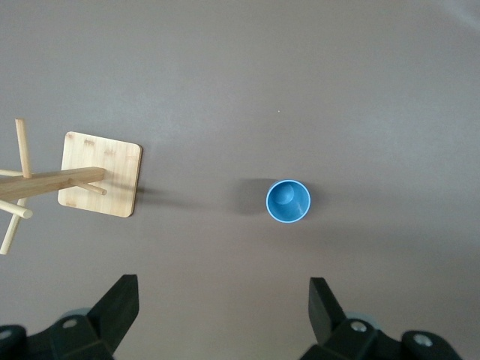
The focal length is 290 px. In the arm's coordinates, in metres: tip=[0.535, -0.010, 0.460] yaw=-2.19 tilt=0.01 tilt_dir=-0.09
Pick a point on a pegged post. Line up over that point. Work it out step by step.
Pegged post: pixel (49, 182)
Spot straight below the gripper: (239, 194)
Gap right in the picture ~ -0.280 m
Gap up in the picture ~ 0.048 m
Picture right, in the arm's axes = (cos(yaw), sin(yaw)) = (cos(-2.19), sin(-2.19)) = (-0.580, -0.814)
Picture up, in the arm's axes = (-sin(yaw), cos(yaw)) = (0.814, -0.580)
Move = gap right * picture right + gap up * picture up = -0.280 * (-0.580, -0.814) + 0.048 * (0.814, -0.580) = (0.201, 0.200) m
Goal = tip + move = (0.535, -0.010) + (0.201, 0.200) = (0.736, 0.190) m
Distance to move = sqrt(0.201**2 + 0.200**2) = 0.284 m
Already lined up (within 0.02 m)? 0.284 >= 0.02, so no
